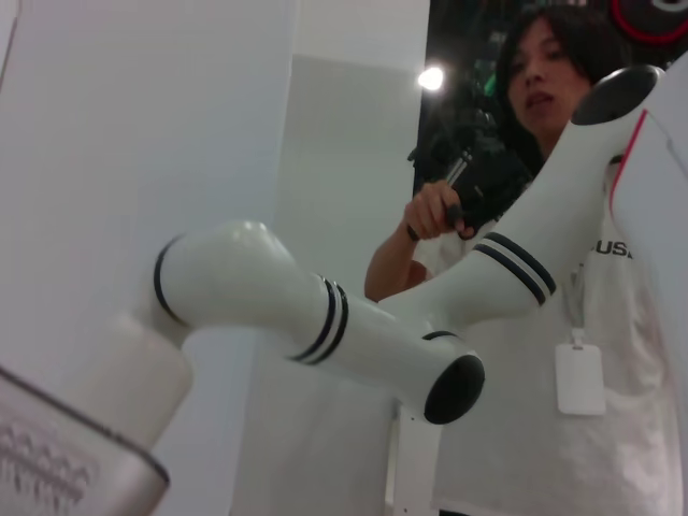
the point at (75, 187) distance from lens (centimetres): 85
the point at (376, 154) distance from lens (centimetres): 209
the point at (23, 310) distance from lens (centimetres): 80
